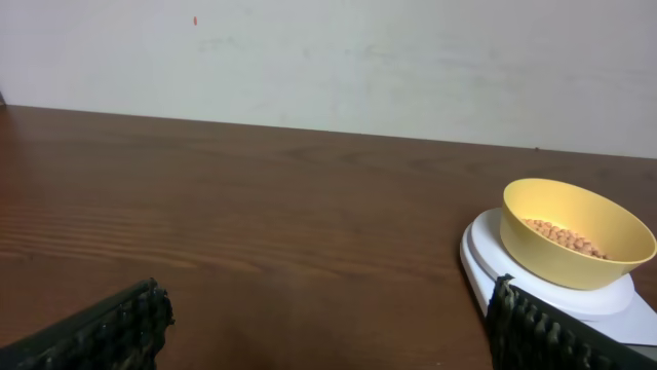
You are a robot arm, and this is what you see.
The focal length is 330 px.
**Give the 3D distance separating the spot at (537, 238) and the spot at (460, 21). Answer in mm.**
396 millimeters

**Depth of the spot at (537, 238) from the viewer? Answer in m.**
0.27 meters

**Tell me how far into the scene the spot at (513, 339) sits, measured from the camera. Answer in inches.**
3 inches

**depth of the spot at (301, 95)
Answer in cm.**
58 centimeters

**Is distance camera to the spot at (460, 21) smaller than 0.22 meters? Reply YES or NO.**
NO

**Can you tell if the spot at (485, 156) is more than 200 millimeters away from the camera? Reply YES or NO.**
YES

